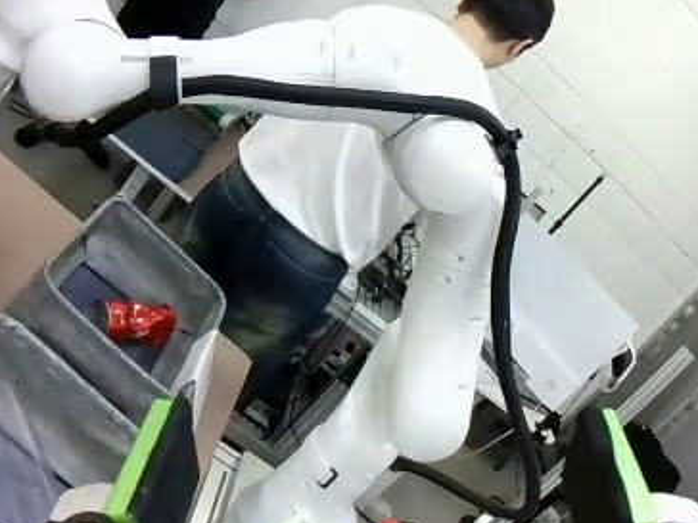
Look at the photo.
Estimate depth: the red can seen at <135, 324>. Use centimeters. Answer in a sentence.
The red can seen at <135, 324> appears at a camera distance of 86.3 cm.
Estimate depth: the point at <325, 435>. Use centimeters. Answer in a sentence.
The point at <325, 435> appears at a camera distance of 94.8 cm.
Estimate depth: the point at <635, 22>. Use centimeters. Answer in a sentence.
The point at <635, 22> appears at a camera distance of 336.1 cm.
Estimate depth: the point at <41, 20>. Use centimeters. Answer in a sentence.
The point at <41, 20> appears at a camera distance of 62.3 cm.
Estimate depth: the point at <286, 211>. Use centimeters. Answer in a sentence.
The point at <286, 211> appears at a camera distance of 128.9 cm.
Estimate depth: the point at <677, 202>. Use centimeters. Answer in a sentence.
The point at <677, 202> appears at a camera distance of 372.9 cm.
